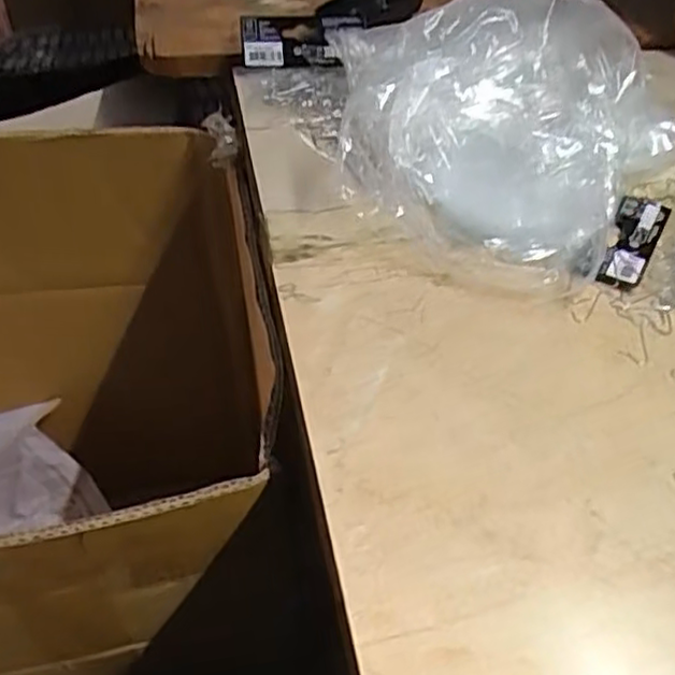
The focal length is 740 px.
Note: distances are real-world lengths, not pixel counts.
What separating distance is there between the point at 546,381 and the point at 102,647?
316 millimetres

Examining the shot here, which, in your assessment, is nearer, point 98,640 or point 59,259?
point 98,640

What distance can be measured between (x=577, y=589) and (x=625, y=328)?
0.170m

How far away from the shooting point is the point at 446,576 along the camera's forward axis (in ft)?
0.995

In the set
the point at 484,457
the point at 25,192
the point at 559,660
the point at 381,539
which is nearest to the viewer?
the point at 559,660

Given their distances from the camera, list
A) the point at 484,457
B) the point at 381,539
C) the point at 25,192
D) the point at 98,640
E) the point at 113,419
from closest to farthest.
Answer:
the point at 381,539, the point at 484,457, the point at 98,640, the point at 25,192, the point at 113,419

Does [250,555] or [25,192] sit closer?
[250,555]

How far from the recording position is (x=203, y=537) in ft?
1.298

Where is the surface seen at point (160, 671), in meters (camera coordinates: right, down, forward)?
(-0.120, 0.228, 0.509)

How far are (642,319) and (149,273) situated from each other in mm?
450

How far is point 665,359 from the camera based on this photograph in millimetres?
395

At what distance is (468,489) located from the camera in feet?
1.097

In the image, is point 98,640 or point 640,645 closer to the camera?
point 640,645

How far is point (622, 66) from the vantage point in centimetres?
50.8

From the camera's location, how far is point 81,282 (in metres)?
0.692

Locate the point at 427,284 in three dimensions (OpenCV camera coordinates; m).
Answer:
(0.053, -0.031, 0.436)

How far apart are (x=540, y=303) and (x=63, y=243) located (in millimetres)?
431

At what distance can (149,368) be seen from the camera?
75.5cm

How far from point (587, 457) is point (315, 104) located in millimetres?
352

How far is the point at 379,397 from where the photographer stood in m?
0.375

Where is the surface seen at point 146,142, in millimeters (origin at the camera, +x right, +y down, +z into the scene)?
(-152, -156, 607)

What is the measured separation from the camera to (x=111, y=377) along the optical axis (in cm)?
76.2

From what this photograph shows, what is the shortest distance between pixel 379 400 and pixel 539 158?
0.703 feet
